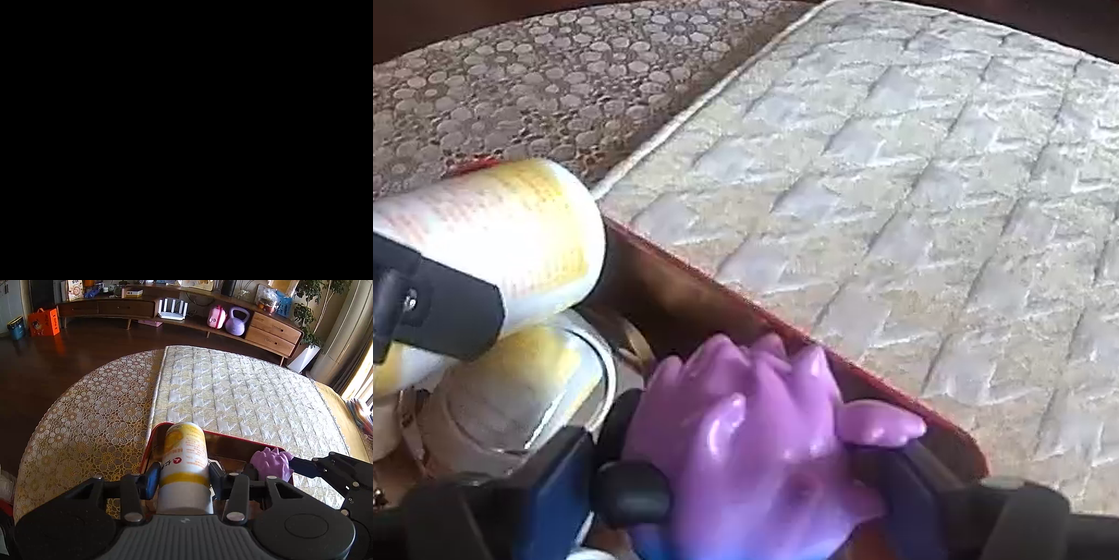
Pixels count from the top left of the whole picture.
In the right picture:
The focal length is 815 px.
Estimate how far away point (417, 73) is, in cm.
42.1
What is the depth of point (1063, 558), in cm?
7.6
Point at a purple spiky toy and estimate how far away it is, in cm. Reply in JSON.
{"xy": [758, 461], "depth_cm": 12.4}
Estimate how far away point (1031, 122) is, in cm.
37.9
